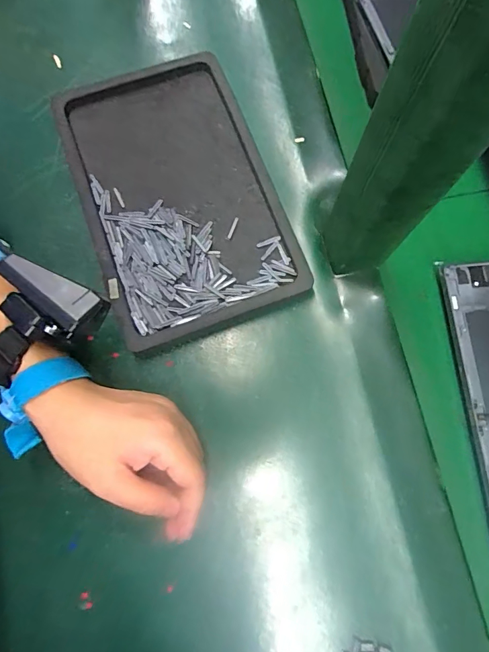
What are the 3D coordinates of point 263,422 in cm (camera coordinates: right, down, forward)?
(1.6, 7.7, 32.4)

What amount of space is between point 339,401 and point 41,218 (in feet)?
0.99

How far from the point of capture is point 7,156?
383 mm

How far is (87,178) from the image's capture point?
1.167 feet

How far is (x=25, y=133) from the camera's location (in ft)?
1.25

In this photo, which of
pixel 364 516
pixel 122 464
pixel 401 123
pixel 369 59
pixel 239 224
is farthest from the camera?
pixel 369 59

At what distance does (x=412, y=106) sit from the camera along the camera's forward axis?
0.555 ft

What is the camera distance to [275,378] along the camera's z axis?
1.087ft

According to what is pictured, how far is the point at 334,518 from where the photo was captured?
0.984 ft

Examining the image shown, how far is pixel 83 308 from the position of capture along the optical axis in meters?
0.27

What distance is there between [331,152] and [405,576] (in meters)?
0.35

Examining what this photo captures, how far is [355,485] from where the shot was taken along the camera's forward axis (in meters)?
0.30

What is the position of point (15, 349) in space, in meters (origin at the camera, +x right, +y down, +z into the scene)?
(-0.149, 0.015, 0.278)

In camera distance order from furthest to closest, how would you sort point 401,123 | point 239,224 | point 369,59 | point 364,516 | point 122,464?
point 369,59 > point 239,224 > point 364,516 > point 122,464 > point 401,123

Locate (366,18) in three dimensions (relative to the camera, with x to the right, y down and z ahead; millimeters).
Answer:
(121, -303, 387)

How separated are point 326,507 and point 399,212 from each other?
0.712 ft

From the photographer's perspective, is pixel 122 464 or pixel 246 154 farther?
pixel 246 154

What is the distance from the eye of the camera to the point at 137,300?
1.080 feet

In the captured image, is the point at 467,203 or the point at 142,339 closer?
the point at 142,339

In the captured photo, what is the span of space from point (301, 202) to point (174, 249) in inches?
4.74

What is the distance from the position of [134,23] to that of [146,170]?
0.19 m

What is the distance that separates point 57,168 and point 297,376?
0.28 m

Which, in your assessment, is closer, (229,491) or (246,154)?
(229,491)
